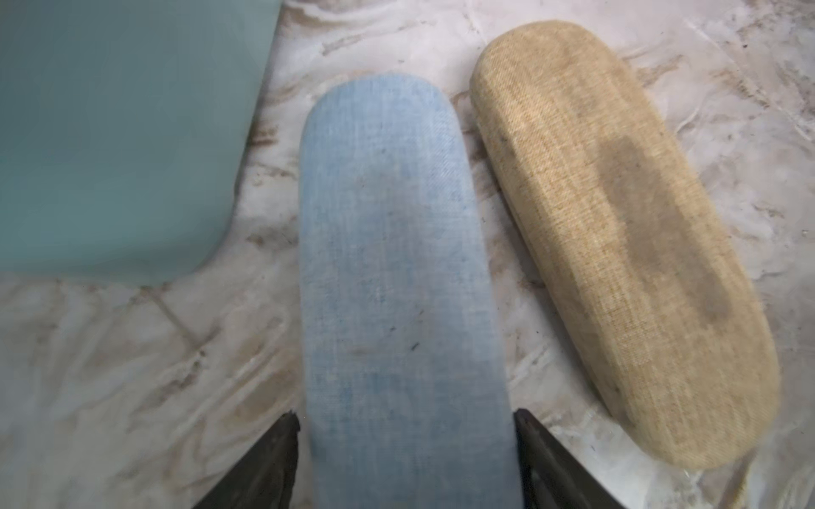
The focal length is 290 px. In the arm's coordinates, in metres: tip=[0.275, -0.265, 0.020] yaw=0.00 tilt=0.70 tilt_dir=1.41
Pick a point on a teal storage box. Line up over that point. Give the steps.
Teal storage box: pixel (131, 82)
Going straight down, the gripper lands at: (399, 417)
Error right in the image ≈ -0.063 m
Error up in the image ≈ 0.078 m
Image right, in the arm's axes = (cos(yaw), sin(yaw)) = (cos(0.00), sin(0.00)) = (1.000, 0.000)
Image up, in the arm's axes = (-sin(yaw), cos(yaw)) = (0.000, 1.000)
Move = error right × image right + error up × image up = -0.063 × (1.000, 0.000) + 0.078 × (0.000, 1.000) = (-0.063, 0.078) m
Target = tip + move = (0.275, -0.265) + (-0.063, 0.078) = (0.212, -0.187) m
Distance to move = √((-0.063)² + 0.078²) = 0.100 m
Lined up already (within 0.02 m)? 0.100 ≥ 0.02, so no
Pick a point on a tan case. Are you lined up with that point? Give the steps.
Tan case: pixel (649, 285)
Going straight down, the gripper lands at: (399, 417)
Error right in the image ≈ 0.074 m
Error up in the image ≈ 0.041 m
Image right, in the arm's axes = (cos(yaw), sin(yaw)) = (cos(0.00), sin(0.00)) = (1.000, 0.000)
Image up, in the arm's axes = (-sin(yaw), cos(yaw)) = (0.000, 1.000)
Move = error right × image right + error up × image up = 0.074 × (1.000, 0.000) + 0.041 × (0.000, 1.000) = (0.074, 0.041) m
Target = tip + move = (0.275, -0.265) + (0.074, 0.041) = (0.349, -0.224) m
Distance to move = √(0.074² + 0.041²) = 0.085 m
Lined up (within 0.02 m)? 0.085 ≥ 0.02, so no
